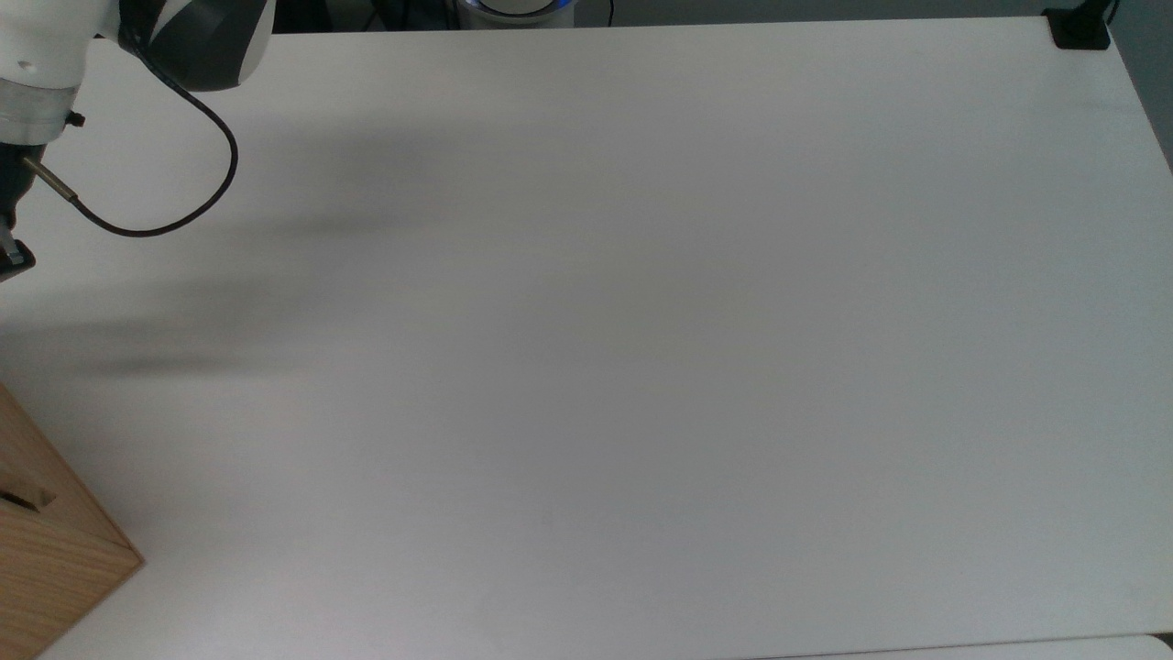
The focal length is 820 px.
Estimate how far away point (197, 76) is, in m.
0.599
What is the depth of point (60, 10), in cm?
49.5
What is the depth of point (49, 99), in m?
0.534
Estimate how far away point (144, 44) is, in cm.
58.4
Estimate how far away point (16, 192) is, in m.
0.576
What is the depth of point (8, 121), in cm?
52.6
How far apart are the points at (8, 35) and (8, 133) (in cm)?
6.8
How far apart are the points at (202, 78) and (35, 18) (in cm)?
12.1
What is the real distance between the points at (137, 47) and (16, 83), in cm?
9.7
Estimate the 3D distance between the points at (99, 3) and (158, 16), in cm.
5.6
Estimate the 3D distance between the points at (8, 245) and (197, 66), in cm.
18.8
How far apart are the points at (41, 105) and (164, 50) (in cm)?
9.1
